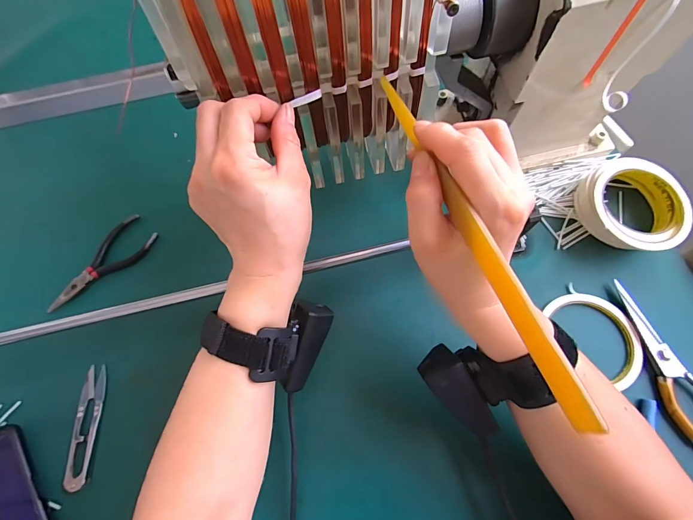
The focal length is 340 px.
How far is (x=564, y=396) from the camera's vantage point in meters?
0.146

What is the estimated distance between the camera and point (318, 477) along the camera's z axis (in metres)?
0.306

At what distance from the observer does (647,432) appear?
0.741ft

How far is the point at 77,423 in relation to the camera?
1.054 feet

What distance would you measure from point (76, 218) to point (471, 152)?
633mm

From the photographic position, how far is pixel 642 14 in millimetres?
235

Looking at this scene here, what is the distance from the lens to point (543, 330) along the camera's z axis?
0.148m

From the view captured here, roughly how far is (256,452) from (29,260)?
50.4 cm

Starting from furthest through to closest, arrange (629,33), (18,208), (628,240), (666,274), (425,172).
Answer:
(18,208) → (666,274) → (628,240) → (629,33) → (425,172)

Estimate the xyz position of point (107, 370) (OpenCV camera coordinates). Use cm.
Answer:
(-23.9, 11.0, 34.2)

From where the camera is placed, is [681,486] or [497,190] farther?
[681,486]

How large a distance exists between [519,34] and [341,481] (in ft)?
1.281

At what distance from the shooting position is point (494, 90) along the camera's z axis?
332 millimetres

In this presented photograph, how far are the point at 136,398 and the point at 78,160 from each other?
419 millimetres

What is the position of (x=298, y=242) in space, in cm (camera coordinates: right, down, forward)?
(-3.1, -1.1, 22.2)

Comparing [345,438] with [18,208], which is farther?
[18,208]

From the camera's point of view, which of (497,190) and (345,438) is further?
(345,438)

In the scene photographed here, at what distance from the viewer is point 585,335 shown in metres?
0.334

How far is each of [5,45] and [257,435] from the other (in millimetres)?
722

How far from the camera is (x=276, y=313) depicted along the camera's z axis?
226 millimetres

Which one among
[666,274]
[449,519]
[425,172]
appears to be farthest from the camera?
[666,274]

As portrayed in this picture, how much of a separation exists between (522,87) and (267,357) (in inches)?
11.19

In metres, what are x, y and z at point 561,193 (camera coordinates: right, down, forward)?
(0.238, -0.073, 0.379)
